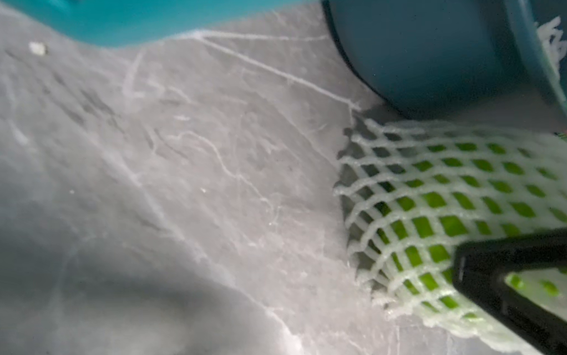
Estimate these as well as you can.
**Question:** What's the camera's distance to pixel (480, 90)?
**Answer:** 6.4 inches.

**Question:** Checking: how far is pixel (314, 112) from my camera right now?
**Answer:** 5.9 inches.

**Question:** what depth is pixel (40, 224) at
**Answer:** 3.1 inches.

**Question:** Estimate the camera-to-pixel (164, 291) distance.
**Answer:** 3.9 inches.

